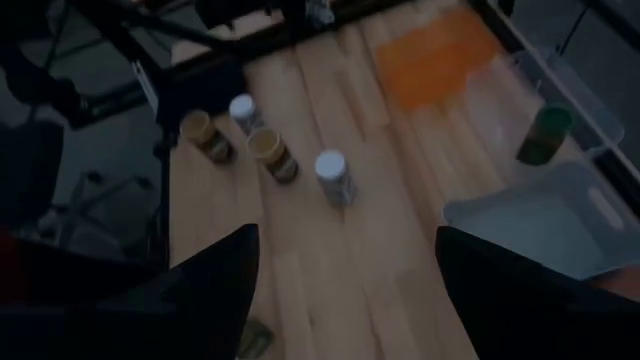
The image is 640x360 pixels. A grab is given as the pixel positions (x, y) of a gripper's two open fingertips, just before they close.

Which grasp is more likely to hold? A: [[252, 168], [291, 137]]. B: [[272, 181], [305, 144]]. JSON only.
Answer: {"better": "A", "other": "slips"}

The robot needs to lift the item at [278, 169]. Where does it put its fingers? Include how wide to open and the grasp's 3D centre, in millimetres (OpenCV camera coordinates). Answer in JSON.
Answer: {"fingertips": [[252, 164], [288, 138]], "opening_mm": 75, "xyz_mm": [-89, -52, 547]}

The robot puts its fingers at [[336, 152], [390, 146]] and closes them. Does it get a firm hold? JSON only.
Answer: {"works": false, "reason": "misses"}

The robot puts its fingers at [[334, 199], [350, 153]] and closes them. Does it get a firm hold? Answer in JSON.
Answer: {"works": true}

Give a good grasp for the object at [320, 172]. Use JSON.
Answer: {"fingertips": [[314, 173], [355, 176]]}

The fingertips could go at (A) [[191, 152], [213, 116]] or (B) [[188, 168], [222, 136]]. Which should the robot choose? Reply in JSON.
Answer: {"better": "A", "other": "slips"}

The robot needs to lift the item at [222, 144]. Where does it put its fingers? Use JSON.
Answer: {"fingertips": [[187, 148], [219, 120]]}

